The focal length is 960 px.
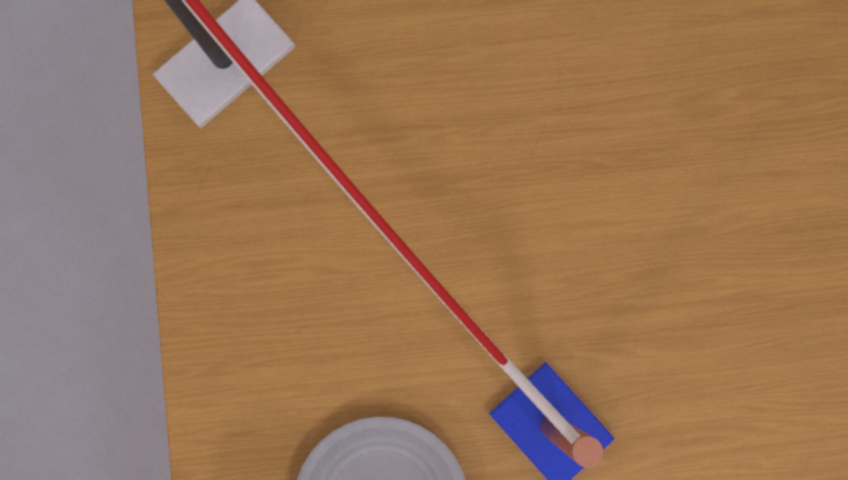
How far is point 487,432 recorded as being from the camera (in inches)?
36.16

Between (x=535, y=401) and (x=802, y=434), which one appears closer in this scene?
(x=535, y=401)

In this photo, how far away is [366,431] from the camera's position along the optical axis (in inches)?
35.57

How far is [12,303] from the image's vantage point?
1.85 meters

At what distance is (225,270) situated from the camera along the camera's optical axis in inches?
36.70

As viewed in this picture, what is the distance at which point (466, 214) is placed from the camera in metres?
0.94

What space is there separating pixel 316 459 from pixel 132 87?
121.2 cm

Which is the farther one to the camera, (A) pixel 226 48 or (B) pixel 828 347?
(B) pixel 828 347

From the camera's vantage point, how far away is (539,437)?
0.90 metres

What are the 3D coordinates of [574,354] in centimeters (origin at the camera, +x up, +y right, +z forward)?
(-11.0, 14.5, 92.6)

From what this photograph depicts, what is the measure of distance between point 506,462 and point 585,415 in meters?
0.09

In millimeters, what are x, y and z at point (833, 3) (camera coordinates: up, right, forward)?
(236, 409, 960)

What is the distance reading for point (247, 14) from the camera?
94.1 centimetres

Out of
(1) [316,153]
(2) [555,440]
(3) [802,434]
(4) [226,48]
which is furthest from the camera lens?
(3) [802,434]

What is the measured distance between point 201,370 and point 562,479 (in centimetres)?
35.8

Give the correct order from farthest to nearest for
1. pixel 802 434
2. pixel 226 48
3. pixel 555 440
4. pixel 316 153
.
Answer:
pixel 802 434
pixel 555 440
pixel 316 153
pixel 226 48

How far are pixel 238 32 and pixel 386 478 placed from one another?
453 mm

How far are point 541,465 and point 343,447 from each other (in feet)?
0.61

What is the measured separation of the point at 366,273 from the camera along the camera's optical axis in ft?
3.06

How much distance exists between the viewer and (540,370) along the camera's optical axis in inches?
35.81

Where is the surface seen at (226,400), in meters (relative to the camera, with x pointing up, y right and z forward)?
(-0.154, -0.189, 0.920)

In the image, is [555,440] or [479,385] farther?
[479,385]

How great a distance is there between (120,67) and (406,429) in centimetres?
126.5
